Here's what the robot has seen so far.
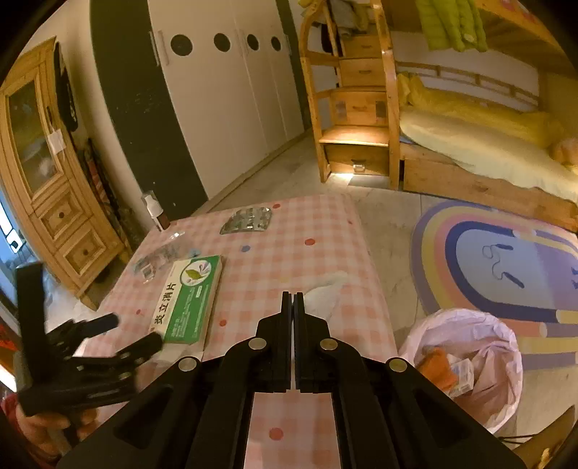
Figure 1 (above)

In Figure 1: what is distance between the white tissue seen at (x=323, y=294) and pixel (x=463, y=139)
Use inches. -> 44 inches
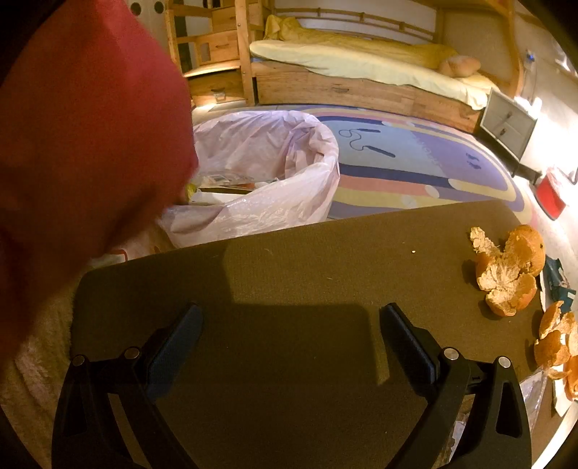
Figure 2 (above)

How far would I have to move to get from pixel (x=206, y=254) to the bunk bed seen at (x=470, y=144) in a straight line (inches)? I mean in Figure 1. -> 47 inches
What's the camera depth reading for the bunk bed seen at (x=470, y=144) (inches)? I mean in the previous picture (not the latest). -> 29 inches
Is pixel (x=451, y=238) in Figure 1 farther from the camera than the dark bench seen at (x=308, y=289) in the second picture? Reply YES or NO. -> YES
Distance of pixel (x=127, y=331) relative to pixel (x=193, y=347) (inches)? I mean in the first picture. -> 6 inches
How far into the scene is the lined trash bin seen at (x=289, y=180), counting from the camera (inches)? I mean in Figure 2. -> 8 inches
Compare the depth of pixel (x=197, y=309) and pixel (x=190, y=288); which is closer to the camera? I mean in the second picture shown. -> Pixel (x=197, y=309)
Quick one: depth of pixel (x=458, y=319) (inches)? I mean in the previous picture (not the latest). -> 13 inches
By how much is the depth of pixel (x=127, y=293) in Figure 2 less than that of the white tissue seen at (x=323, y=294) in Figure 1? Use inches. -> 5 inches
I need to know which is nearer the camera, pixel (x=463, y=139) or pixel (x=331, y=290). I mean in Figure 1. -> Pixel (x=331, y=290)
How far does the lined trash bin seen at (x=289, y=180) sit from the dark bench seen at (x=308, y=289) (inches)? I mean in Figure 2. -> 5 inches
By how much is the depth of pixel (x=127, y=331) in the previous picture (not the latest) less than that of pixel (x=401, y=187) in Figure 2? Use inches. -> 15 inches
